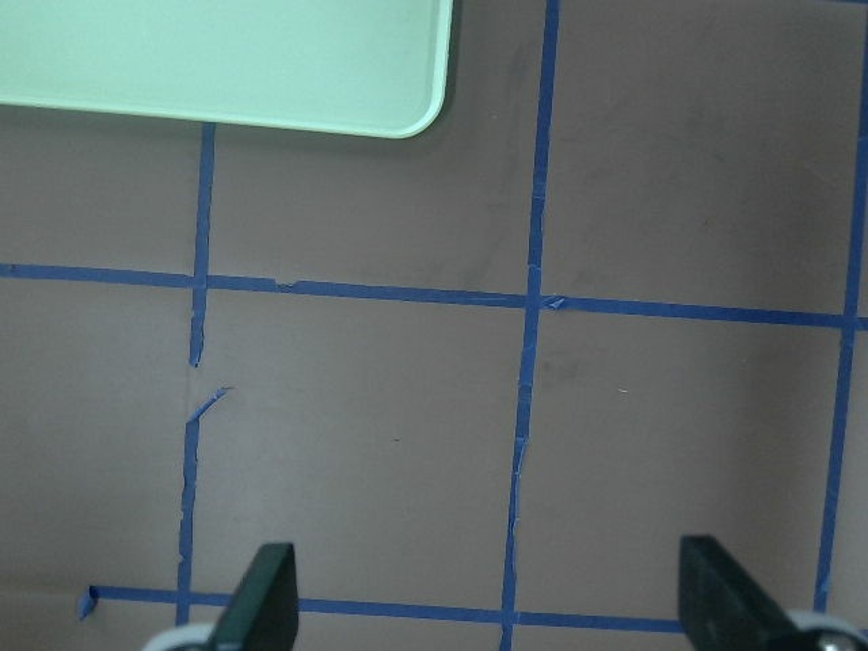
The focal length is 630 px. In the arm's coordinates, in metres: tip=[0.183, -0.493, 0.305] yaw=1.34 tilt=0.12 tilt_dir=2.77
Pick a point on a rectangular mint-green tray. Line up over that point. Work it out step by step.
Rectangular mint-green tray: pixel (345, 67)
Spot straight below the gripper: (450, 414)
Offset right in the picture ≈ -0.070 m
Offset up in the picture ≈ 0.252 m
Picture right, in the arm's axes = (cos(yaw), sin(yaw)) = (cos(1.34), sin(1.34)) = (0.229, 0.973)
Picture up, in the arm's axes = (-sin(yaw), cos(yaw)) = (-0.973, 0.229)
Move = offset right · picture right + offset up · picture up = -0.070 · (0.229, 0.973) + 0.252 · (-0.973, 0.229) = (-0.261, -0.010) m
Goal = tip + move = (0.183, -0.493) + (-0.261, -0.010) = (-0.078, -0.503) m
Distance to move = √((-0.261)² + (-0.010)²) = 0.261 m
Lined up already (within 0.02 m)? 0.261 ≥ 0.02, so no
